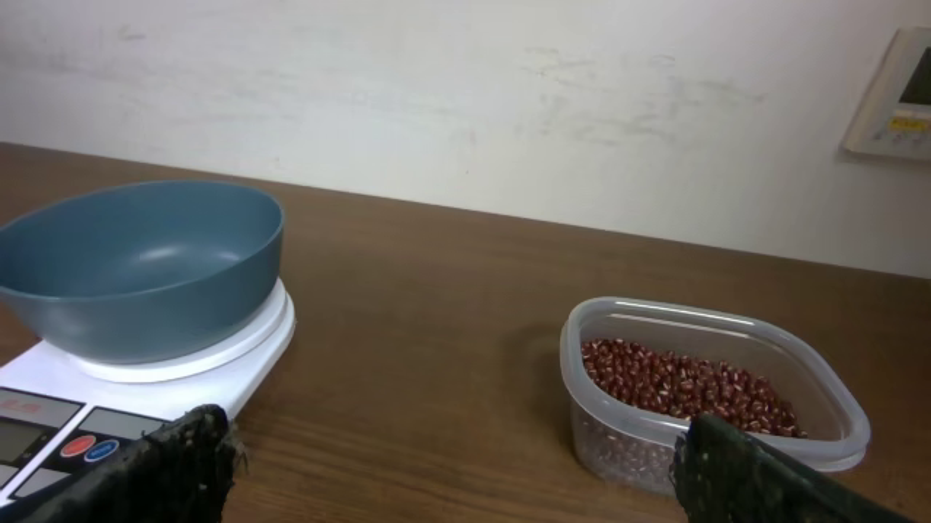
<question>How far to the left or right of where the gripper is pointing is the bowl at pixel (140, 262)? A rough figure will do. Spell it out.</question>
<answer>ten inches left</answer>
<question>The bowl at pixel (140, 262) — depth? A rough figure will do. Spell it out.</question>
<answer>fifteen inches</answer>
